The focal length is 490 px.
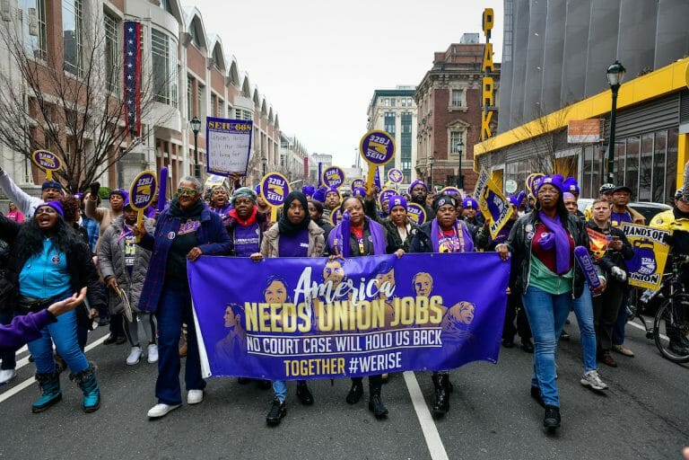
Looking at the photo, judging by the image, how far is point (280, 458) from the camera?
3.55 meters

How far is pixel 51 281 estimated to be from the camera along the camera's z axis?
4383mm

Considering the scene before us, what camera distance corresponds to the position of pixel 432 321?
4508mm

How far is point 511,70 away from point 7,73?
3264 centimetres

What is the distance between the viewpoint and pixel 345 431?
156 inches

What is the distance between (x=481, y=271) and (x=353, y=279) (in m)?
1.22

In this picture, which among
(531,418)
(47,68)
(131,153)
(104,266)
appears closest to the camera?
(531,418)

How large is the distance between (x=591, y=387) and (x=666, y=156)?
15298mm

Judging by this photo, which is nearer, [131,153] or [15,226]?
[15,226]

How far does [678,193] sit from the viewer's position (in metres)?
6.07

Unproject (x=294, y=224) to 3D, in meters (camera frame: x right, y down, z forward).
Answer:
(-0.47, -0.06, 4.64)

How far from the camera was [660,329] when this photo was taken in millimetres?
7148

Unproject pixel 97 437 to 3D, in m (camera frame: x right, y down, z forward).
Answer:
(-1.97, 1.65, 3.90)

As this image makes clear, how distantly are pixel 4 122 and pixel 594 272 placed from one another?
15.6 m

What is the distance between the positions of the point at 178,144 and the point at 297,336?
34496 mm

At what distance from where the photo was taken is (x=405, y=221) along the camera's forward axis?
6.48 m

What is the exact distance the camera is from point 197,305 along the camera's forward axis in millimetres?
4418

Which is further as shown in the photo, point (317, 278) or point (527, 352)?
point (527, 352)

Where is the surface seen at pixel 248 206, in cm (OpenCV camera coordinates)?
(-114, -28, 577)

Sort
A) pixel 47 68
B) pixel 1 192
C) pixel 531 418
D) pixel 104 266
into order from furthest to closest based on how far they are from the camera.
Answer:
1. pixel 1 192
2. pixel 47 68
3. pixel 104 266
4. pixel 531 418

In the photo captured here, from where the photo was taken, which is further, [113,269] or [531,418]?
[113,269]

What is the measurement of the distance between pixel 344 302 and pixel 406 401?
1138 millimetres

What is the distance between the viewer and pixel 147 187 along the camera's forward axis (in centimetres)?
487
